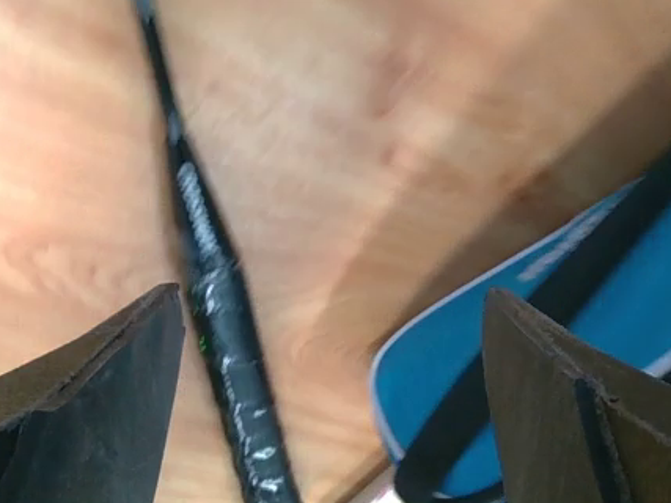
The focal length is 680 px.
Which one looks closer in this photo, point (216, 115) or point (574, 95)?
point (216, 115)

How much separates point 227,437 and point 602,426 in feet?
0.760

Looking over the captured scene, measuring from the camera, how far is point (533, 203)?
313 millimetres

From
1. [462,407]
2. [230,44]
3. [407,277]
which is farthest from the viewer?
[407,277]

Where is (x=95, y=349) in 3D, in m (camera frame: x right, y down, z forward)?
(-0.036, 0.015, 0.104)

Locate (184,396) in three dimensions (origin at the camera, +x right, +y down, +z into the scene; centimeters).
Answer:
(-6.5, 6.2, 29.6)

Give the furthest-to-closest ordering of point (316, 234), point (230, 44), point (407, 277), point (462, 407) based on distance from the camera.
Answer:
point (407, 277) > point (316, 234) > point (462, 407) > point (230, 44)

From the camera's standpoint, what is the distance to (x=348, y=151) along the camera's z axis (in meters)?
0.269

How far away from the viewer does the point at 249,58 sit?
0.239m

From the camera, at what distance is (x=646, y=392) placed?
0.089 metres

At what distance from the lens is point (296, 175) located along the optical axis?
267mm

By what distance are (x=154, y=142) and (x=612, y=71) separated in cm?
19.8

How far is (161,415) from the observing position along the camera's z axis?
0.417 ft

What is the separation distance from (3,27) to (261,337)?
15.6 centimetres

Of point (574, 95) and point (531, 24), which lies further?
point (574, 95)

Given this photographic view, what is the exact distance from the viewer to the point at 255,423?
28.6 centimetres

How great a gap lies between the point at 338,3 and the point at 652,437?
204 millimetres

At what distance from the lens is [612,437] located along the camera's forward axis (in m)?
0.079

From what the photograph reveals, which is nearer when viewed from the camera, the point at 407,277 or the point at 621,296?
the point at 621,296

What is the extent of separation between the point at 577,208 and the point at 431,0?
0.130m

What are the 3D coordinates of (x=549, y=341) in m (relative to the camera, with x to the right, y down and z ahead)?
(0.034, 0.014, 0.109)

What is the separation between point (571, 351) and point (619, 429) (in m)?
0.028

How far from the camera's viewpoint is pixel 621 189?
325 mm
